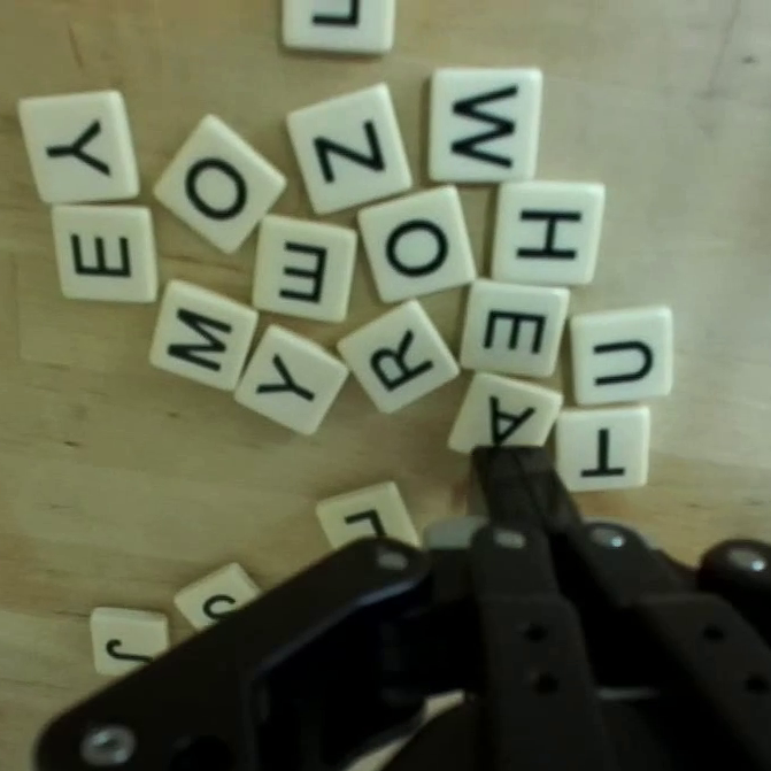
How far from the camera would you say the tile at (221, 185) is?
The depth is 16 centimeters.
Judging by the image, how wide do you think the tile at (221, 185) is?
Best guess: 2 centimeters.
